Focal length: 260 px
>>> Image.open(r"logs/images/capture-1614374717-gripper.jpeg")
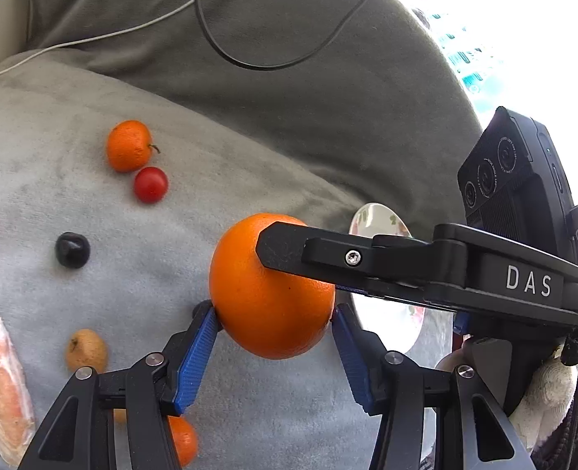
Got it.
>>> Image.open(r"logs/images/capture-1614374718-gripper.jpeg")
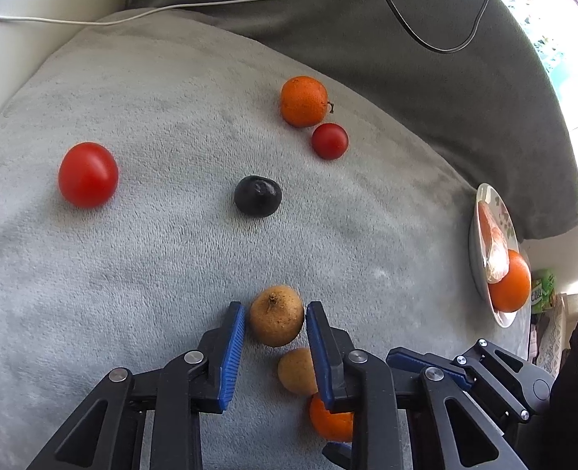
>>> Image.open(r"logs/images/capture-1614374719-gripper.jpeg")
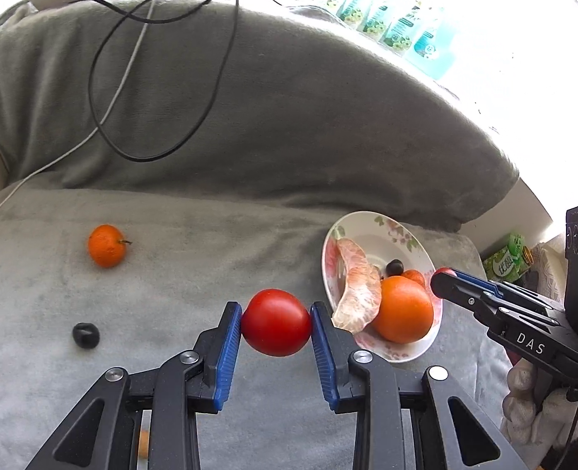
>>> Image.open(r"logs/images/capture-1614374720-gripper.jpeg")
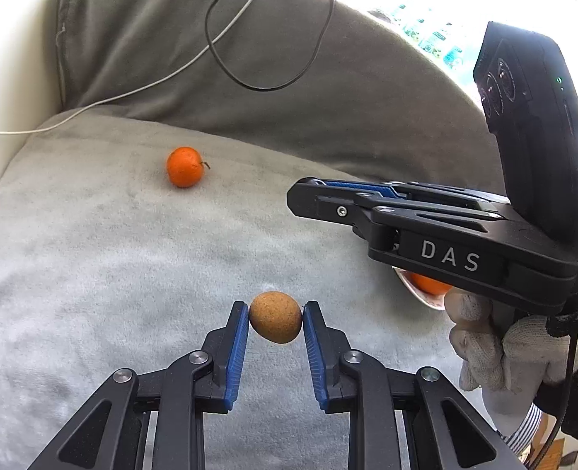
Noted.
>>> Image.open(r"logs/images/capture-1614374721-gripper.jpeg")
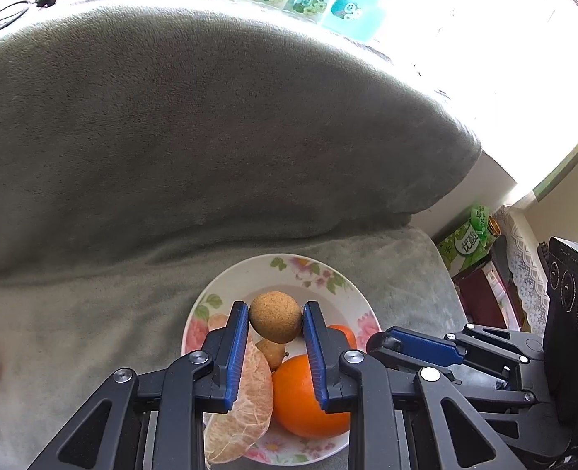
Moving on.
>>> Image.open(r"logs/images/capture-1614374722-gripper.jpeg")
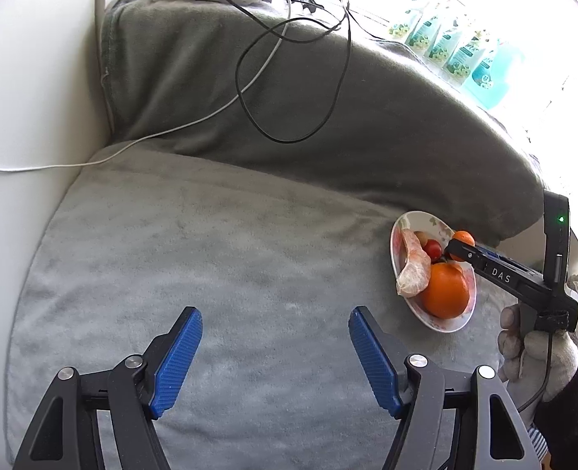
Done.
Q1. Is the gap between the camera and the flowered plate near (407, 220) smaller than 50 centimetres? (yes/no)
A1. yes

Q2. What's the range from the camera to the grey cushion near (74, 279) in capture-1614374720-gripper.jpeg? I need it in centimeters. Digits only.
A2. 13.7

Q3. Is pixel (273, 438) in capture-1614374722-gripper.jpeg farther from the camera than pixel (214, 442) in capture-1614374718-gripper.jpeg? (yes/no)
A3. yes

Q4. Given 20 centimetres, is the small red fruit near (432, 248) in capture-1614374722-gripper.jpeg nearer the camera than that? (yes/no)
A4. no

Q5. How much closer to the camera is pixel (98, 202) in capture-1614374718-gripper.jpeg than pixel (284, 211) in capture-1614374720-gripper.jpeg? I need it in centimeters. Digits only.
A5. 15.5

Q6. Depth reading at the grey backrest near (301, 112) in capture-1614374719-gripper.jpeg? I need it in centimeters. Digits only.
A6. 22.4

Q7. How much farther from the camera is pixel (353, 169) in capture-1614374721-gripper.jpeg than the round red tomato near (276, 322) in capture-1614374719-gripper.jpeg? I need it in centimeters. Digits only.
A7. 13.3

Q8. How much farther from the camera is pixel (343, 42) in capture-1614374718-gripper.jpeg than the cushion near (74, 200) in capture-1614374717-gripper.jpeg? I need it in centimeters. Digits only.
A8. 7.2

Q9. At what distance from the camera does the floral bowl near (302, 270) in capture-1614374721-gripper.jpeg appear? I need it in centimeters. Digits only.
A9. 22.8

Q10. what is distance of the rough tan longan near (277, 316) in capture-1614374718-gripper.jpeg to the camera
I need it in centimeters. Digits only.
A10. 10.8

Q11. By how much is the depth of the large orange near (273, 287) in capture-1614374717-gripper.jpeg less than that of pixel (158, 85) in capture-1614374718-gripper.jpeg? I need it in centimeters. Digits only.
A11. 2.7

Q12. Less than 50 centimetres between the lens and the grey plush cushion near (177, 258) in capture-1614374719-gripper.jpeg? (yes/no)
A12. yes

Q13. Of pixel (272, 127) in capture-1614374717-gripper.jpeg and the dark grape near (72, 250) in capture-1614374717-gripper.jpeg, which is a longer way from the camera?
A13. pixel (272, 127) in capture-1614374717-gripper.jpeg

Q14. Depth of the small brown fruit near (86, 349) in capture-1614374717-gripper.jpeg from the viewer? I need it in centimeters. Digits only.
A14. 9.3

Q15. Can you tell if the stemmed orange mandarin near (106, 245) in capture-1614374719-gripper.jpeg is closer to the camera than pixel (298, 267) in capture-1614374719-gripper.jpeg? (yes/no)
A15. yes

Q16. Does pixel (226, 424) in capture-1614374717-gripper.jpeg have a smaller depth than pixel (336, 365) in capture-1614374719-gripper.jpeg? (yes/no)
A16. no

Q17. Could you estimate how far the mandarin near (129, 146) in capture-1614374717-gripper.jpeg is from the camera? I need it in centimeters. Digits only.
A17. 13.2

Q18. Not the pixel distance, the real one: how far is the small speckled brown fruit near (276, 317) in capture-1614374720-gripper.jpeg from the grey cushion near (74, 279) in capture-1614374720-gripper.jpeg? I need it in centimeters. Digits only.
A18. 15.5

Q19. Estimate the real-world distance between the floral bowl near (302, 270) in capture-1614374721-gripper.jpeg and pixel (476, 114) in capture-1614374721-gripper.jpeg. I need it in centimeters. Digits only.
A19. 190.0

